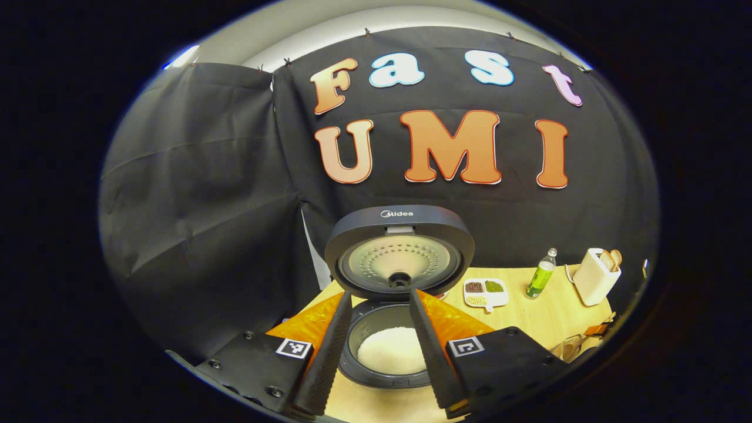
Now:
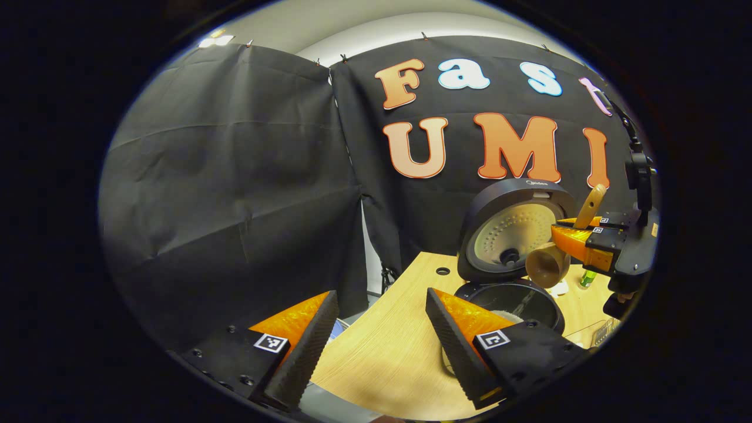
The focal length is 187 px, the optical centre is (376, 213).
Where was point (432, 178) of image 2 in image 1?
[360, 183]
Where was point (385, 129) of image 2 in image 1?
[316, 135]
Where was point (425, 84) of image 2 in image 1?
[355, 85]
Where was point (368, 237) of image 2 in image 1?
[311, 240]
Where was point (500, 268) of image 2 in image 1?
[392, 289]
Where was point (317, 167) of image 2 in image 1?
[251, 179]
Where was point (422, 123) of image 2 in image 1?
[348, 127]
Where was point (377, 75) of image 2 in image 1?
[312, 78]
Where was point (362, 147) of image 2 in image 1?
[297, 153]
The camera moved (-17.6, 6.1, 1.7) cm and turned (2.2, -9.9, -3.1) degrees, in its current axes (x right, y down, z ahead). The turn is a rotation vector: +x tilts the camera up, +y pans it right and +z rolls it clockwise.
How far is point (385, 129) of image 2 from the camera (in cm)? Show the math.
Same point in image 1: (316, 135)
Lens distortion: too large to triangulate
Estimated depth ~ 89.3 cm
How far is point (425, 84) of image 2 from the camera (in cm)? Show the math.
Same point in image 1: (355, 85)
Lens distortion: too large to triangulate
Estimated depth ~ 67.8 cm
